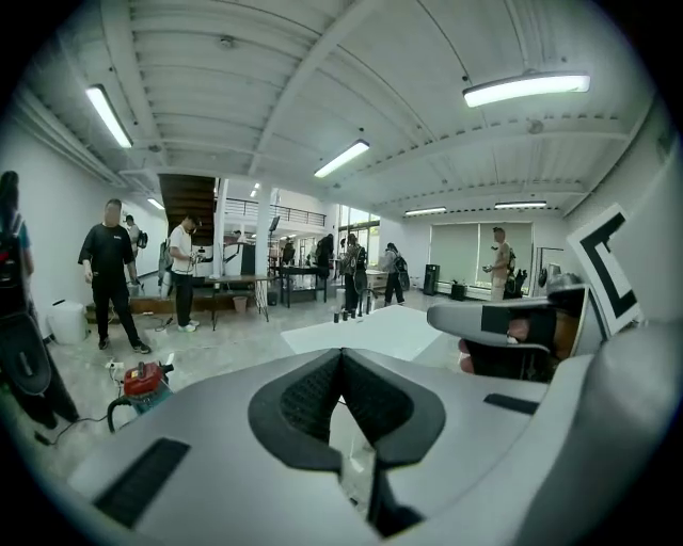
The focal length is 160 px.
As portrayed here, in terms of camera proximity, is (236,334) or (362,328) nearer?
(362,328)

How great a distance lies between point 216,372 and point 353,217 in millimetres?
4773

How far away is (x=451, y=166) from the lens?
7.235ft

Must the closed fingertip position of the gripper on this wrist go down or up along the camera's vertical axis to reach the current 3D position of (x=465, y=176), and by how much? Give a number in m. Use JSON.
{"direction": "up", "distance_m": 1.866}

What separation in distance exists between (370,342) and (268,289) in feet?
9.96

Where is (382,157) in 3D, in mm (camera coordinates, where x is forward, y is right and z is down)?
(2316, 698, -1884)

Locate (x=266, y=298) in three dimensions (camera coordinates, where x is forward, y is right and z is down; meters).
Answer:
(3.206, -1.556, 0.574)

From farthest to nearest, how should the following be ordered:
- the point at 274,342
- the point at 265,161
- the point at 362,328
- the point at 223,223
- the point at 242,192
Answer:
the point at 242,192 → the point at 223,223 → the point at 265,161 → the point at 274,342 → the point at 362,328

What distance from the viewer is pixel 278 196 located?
4.15m

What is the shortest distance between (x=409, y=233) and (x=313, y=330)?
4.66m

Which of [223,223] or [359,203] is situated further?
[359,203]

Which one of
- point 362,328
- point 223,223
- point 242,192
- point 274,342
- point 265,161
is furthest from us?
point 242,192

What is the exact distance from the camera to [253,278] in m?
2.33

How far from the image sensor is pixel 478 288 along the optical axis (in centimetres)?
379.1

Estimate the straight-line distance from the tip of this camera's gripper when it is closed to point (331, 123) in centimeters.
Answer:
247.4

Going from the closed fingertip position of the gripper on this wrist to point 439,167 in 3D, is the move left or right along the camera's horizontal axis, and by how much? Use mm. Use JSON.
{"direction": "right", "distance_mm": 1743}

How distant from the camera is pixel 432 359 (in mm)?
1310

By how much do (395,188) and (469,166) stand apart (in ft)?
5.27

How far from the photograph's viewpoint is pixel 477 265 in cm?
377.7

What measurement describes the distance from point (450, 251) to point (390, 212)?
2.15m

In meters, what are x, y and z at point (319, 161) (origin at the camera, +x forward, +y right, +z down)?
(2.535, -0.366, -1.936)

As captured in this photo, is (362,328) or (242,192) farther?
(242,192)

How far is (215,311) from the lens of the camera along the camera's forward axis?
8.506 ft

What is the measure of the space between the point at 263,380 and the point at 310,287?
400.7 cm

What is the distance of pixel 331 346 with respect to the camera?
3.227 ft

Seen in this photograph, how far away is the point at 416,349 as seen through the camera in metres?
0.96

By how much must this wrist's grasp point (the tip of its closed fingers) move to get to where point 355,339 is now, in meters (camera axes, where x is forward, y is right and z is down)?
(0.965, 0.100, 0.428)
